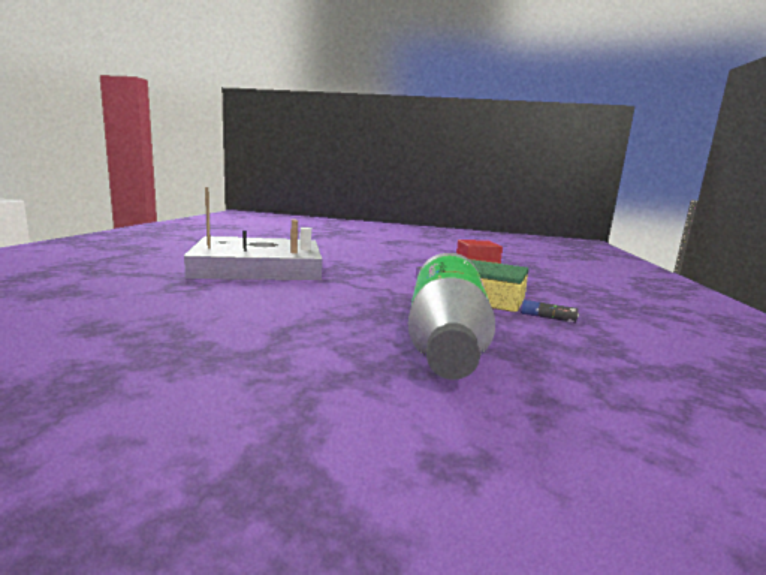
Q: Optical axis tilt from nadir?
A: about 75°
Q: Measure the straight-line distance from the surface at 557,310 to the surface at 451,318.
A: about 19.2 cm
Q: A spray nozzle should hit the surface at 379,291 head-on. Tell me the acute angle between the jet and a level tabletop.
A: about 90°
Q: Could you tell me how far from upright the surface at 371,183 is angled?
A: about 0°
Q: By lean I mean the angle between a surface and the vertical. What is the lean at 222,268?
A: about 0°
